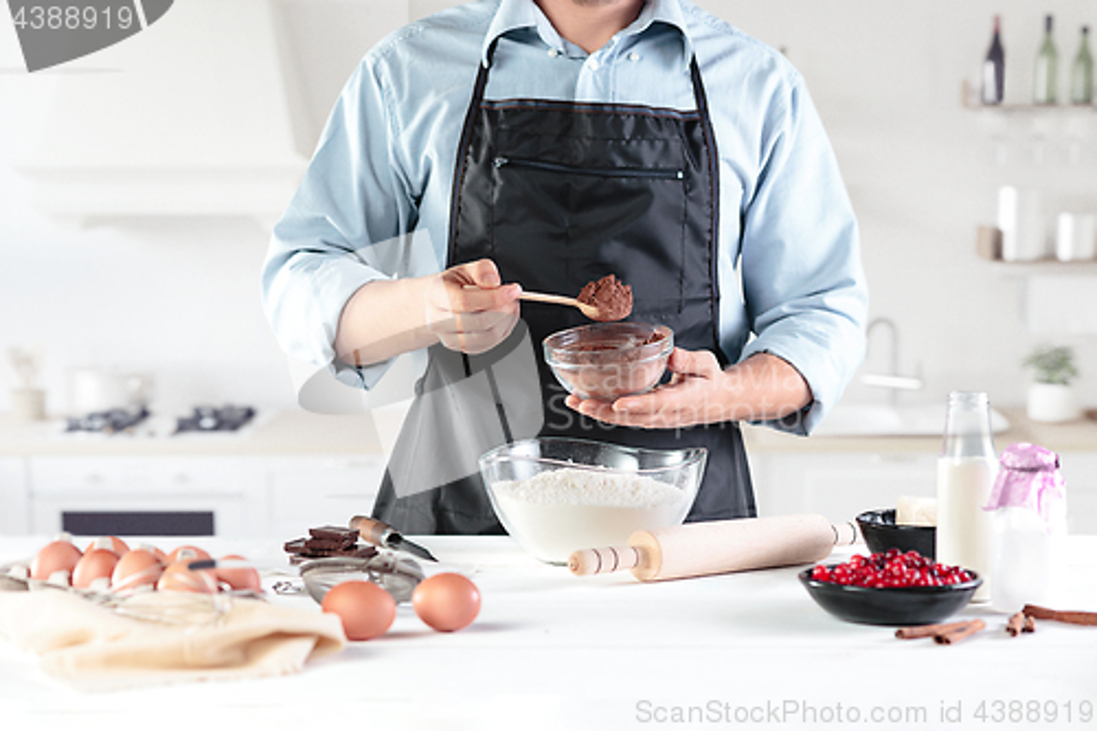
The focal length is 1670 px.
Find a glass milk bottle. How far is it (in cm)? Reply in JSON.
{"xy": [966, 486], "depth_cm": 154.5}
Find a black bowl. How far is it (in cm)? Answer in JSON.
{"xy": [891, 600], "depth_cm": 145.7}
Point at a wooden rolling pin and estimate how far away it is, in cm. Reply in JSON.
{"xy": [718, 547], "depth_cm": 163.9}
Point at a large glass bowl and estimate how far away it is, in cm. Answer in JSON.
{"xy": [586, 492], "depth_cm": 168.3}
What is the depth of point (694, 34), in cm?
203.2
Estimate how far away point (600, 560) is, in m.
1.58
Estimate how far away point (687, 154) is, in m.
1.99
